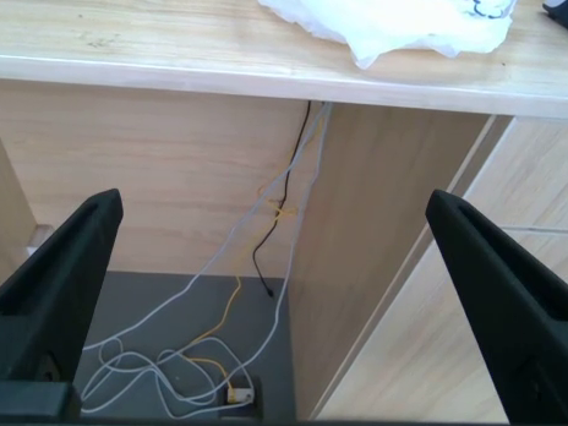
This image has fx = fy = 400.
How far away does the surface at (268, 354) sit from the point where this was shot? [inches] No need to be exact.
The camera is 46 inches from the surface at (268, 354).
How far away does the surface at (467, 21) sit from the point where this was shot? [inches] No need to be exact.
The camera is 15 inches from the surface at (467, 21).
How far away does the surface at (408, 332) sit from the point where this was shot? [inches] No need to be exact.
The camera is 24 inches from the surface at (408, 332).
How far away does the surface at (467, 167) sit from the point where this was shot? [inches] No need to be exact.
The camera is 16 inches from the surface at (467, 167).
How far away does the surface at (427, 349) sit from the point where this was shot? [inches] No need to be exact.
The camera is 26 inches from the surface at (427, 349).
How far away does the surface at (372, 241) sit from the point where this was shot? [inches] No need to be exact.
The camera is 25 inches from the surface at (372, 241).
